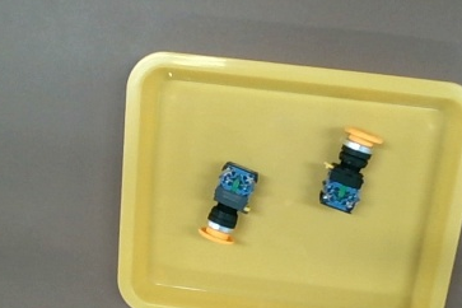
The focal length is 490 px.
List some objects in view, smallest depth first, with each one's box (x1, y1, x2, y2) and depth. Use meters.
small toy figure: [319, 127, 383, 214], 0.470 m
small toy figure: [199, 162, 258, 244], 0.478 m

